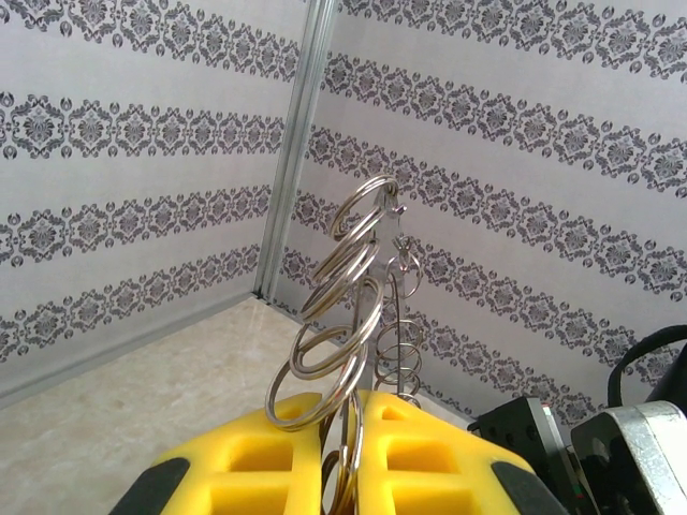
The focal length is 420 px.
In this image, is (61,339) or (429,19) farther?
(429,19)

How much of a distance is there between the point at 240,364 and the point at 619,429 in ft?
2.060

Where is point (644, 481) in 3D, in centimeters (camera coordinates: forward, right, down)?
(13.7, 10.1, 7.2)

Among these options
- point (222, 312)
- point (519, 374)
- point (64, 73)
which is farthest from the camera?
point (222, 312)

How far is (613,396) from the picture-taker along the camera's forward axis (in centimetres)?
23.6

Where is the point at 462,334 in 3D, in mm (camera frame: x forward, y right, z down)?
(771, 230, 134)

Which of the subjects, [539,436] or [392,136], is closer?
[539,436]

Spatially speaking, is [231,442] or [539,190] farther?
[539,190]

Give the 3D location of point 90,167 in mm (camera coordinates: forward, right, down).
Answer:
(541, -318, -120)

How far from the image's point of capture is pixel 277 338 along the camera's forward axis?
79.7cm

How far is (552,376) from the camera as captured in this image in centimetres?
70.3

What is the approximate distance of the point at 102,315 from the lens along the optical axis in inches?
25.39

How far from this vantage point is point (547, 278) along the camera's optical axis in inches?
26.50

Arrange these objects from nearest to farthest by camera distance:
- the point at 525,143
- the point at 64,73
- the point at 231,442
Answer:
the point at 231,442
the point at 64,73
the point at 525,143

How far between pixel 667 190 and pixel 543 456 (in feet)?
1.813

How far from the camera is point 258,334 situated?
79.7 cm

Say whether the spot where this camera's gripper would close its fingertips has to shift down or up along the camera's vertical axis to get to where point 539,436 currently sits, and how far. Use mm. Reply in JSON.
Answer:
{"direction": "down", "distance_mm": 46}

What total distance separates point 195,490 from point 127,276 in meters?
0.675

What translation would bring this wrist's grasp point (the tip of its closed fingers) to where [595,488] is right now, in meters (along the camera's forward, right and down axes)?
(0.076, 0.105, 0.058)

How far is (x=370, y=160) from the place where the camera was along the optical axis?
2.576 feet

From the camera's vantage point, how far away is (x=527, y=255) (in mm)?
682

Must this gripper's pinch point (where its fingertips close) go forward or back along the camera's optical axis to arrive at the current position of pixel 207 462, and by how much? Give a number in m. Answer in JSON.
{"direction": "back", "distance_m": 0.031}

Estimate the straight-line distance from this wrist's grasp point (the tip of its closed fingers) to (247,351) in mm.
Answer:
678

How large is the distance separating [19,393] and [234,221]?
0.430 meters

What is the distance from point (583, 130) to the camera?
602 mm

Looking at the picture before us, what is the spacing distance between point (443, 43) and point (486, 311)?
0.452 metres

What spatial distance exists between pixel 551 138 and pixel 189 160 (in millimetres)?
556
